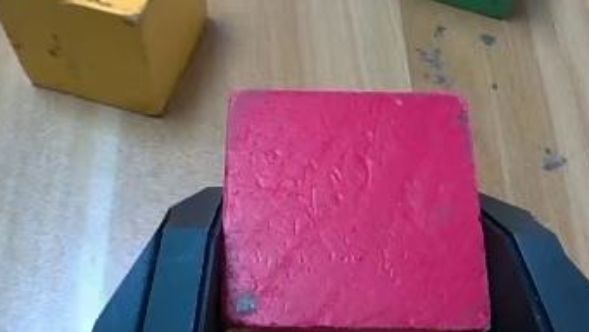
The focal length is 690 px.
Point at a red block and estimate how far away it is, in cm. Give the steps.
Pixel: (351, 204)
Edges: (225, 230), (480, 233)
Size in the image = √((480 - 225)² + (233 - 230)²) = 255 px
True size ≈ 4.2 cm
Distance from the camera = focal length · true size / size in the image = 690 · 4.2 / 255 = 11.4 cm
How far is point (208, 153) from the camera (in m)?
0.185
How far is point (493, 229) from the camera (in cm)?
11.2
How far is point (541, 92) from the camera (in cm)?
19.6
